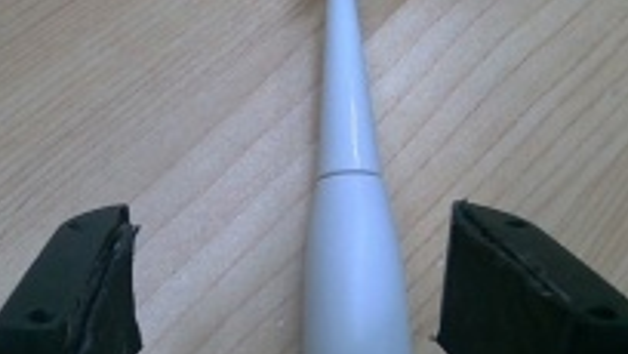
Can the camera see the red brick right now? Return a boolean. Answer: False
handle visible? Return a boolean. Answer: True
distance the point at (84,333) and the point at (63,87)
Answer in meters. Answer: 0.120 m.
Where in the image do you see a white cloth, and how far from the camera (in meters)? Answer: No white cloth in view.
